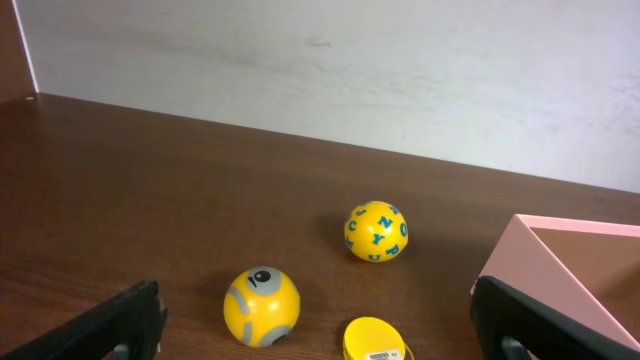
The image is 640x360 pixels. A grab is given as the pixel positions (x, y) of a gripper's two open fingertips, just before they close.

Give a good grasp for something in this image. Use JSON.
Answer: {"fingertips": [[343, 216], [410, 252]]}

